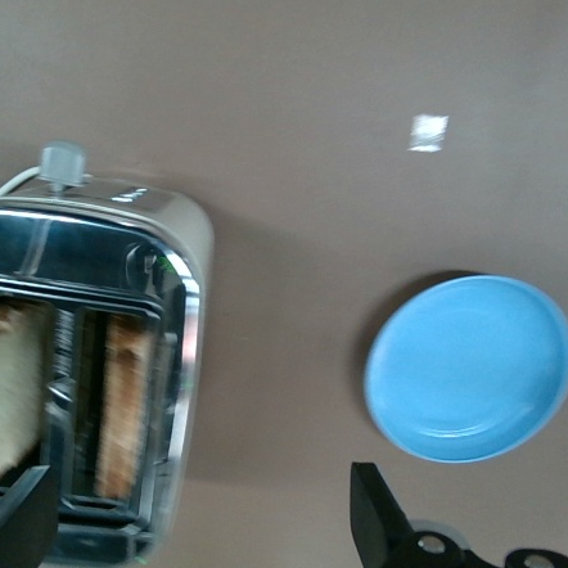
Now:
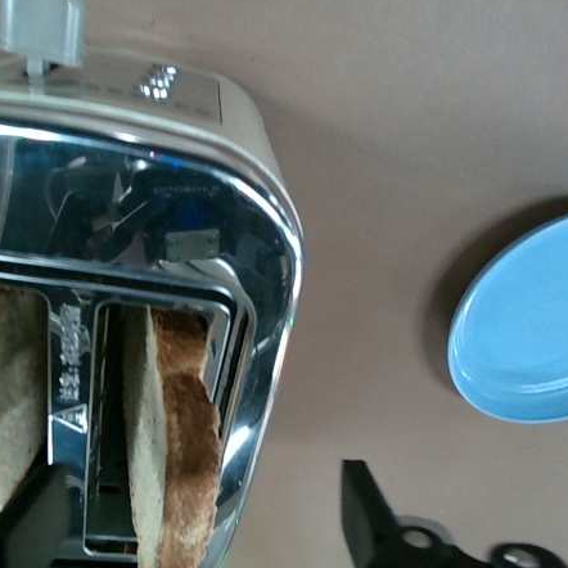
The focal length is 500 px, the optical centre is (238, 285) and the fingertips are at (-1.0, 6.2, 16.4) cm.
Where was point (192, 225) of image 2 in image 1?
[135, 265]
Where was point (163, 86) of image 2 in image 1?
[132, 198]
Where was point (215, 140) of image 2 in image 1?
[147, 220]
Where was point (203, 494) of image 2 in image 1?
[132, 411]
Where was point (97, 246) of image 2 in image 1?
[83, 276]
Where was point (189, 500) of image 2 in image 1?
[124, 415]
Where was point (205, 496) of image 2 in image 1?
[133, 413]
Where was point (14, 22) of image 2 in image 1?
[48, 166]
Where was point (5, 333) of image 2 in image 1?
[28, 331]
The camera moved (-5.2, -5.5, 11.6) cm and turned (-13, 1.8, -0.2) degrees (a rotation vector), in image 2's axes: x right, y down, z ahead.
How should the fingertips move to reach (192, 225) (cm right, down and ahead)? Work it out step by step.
In image 1: (135, 265)
Lens distortion: small
With the camera's turn undone = (135, 265) rotated by (13, -1.8, 0.2) degrees = (115, 147)
Disparity in y = 147 − 225 = -78 px
Pixels from centre = 147 − 285 = -138 px
Depth = (focal length × move down − pixels from centre × move ahead) ÷ disparity = (500 × (-5.5) − (-138) × 11.6) ÷ (-78) = (-2750 − (-1600.8)) ÷ (-78) = -1149.2 ÷ (-78) = 14.7 cm
Right of the camera = (x − centre x) × depth ÷ focal length = (192 − 238) × 14.7 ÷ 500 = -1.4 cm
Down from the camera = (y − centre y) × depth ÷ focal length = (225 − 285) × 14.7 ÷ 500 = -1.8 cm
From the fingertips = (right, down, depth) − fingertips = (-1.4, -1.8, 14.7) − (-1.0, 6.2, 16.4) = (-0.4, -8.0, -1.7) cm
Between the fingers? no
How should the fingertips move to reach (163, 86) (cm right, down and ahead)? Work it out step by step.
In image 1: (132, 198)
Lens distortion: small
With the camera's turn undone = (132, 198) rotated by (13, -1.8, 0.2) degrees = (108, 72)
Disparity in x = 108 − 163 = -55 px
Pixels from centre = 108 − 238 = -130 px
Depth = (focal length × move right − pixels from centre × move ahead) ÷ disparity = (500 × (-5.2) − (-130) × 11.6) ÷ (-55) = (-2600 − (-1508)) ÷ (-55) = -1092 ÷ (-55) = 19.9 cm
Right of the camera = (x − centre x) × depth ÷ focal length = (163 − 238) × 19.9 ÷ 500 = -3.0 cm
Down from the camera = (y − centre y) × depth ÷ focal length = (86 − 285) × 19.9 ÷ 500 = -7.9 cm
From the fingertips = (right, down, depth) − fingertips = (-3.0, -7.9, 19.9) − (-1.0, 6.2, 16.4) = (-2.0, -14.1, 3.5) cm
Between the fingers? no
